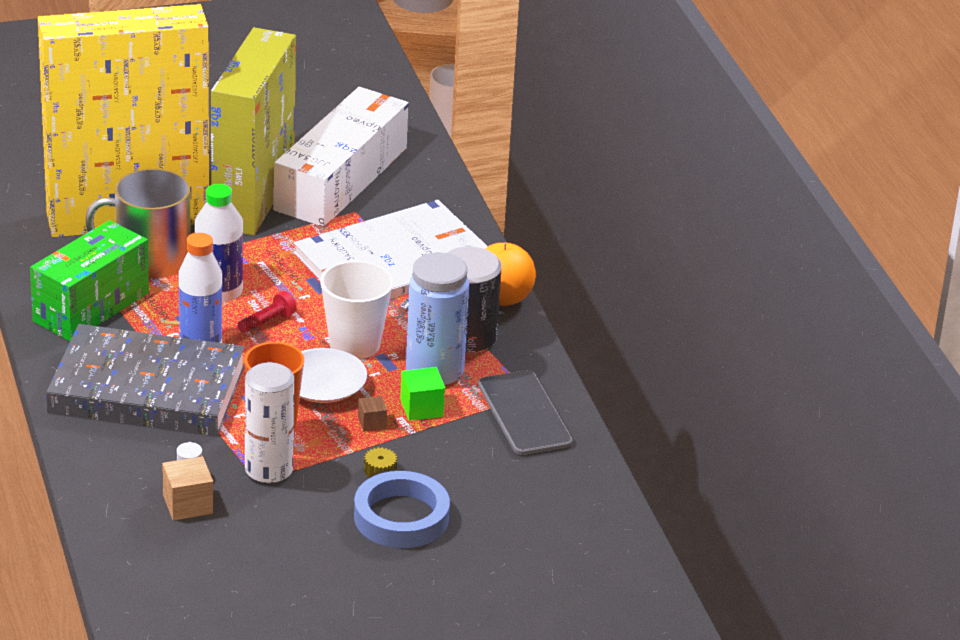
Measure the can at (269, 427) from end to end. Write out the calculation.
Real size: about 14.0 cm
Edges: (269, 363), (269, 483)
Apparent size = 483 - 363 = 120 px
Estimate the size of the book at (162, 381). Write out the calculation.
Real size: about 20.5 cm
Edges: (58, 367), (234, 391)
Apparent size = sqrt((234 - 58)^2 + (391 - 367)^2) = 178 px
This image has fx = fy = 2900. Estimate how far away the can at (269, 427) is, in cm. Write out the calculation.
Distance = focal length * real size / apparent size = 2900 * 14.0 / 120 = 338.3 cm
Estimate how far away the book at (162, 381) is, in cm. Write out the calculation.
Distance = focal length * real size / apparent size = 2900 * 20.5 / 178 = 334.0 cm
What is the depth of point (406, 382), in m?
3.32
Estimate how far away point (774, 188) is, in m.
3.39
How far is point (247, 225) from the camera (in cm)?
362.2
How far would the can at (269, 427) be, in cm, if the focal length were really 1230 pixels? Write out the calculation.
Distance = focal length * real size / apparent size = 1230 * 14.0 / 120 = 143.5 cm
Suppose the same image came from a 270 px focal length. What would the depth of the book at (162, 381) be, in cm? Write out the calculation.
Distance = focal length * real size / apparent size = 270 * 20.5 / 178 = 31.1 cm
